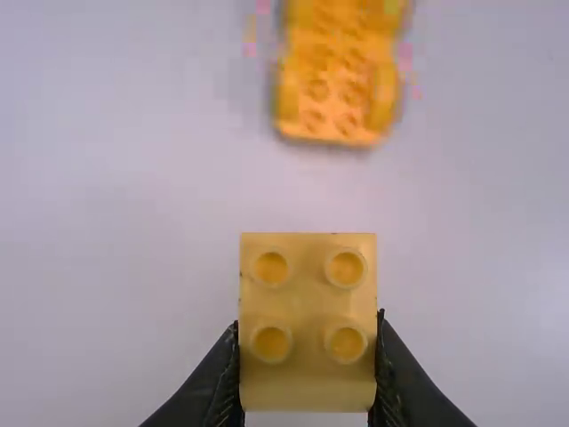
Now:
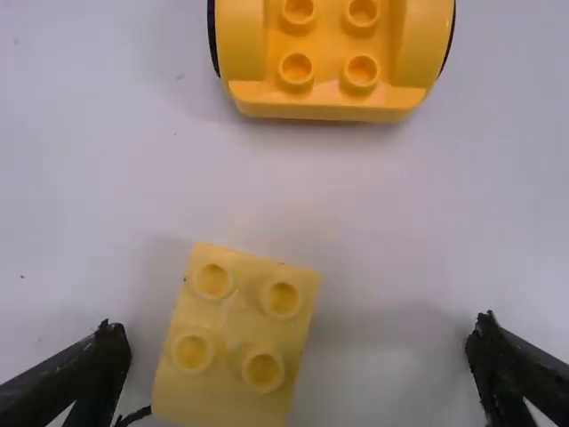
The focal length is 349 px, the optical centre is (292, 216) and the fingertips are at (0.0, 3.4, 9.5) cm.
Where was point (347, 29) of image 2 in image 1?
[344, 100]
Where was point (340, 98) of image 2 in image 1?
[339, 135]
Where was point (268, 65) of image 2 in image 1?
[300, 114]
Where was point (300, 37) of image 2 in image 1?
[319, 101]
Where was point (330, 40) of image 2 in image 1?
[335, 105]
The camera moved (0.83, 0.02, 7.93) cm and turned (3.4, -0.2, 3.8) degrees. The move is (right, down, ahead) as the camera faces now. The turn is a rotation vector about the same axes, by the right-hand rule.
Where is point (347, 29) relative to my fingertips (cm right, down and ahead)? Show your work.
Same point in image 1: (344, 100)
Lens distortion: small
Corrected for the turn = (344, 100) rotated by (-3.4, 0.2, -3.8) degrees = (337, 119)
Shift in y = 119 - 29 = 90 px
Pixels from centre = 119 - 216 = -97 px
Depth = (focal length * move down - pixels from centre * move ahead) / shift = (349 * 0.02 - (-97) * 7.93) / 90 = (6.98 - (-769.21)) / 90 = 776.19 / 90 = 8.6 cm
Right of the camera = (x - centre x) * depth / focal length = (347 - 292) * 8.6 / 349 = 1.4 cm
Down from the camera = (y - centre y) * depth / focal length = (29 - 216) * 8.6 / 349 = -4.6 cm
From the fingertips = (right, down, depth) - fingertips = (1.4, -4.6, 8.6) - (0.0, 3.4, 9.5) = (1.4, -8.0, -0.9) cm
Is that point where the fingertips would close? no
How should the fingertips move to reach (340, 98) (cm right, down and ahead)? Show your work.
Same point in image 1: (339, 135)
Lens distortion: small
Corrected for the turn = (339, 135) rotated by (-3.4, 0.2, -3.8) degrees = (335, 154)
Shift in y = 154 - 98 = 56 px
Pixels from centre = 154 - 216 = -62 px
Depth = (focal length * move down - pixels from centre * move ahead) / shift = (349 * 0.02 - (-62) * 7.93) / 56 = (6.98 - (-491.66)) / 56 = 498.64 / 56 = 8.9 cm
Right of the camera = (x - centre x) * depth / focal length = (340 - 292) * 8.9 / 349 = 1.2 cm
Down from the camera = (y - centre y) * depth / focal length = (98 - 216) * 8.9 / 349 = -3.0 cm
From the fingertips = (right, down, depth) - fingertips = (1.2, -3.0, 8.9) - (0.0, 3.4, 9.5) = (1.2, -6.4, -0.6) cm
Is that point where the fingertips would close? no
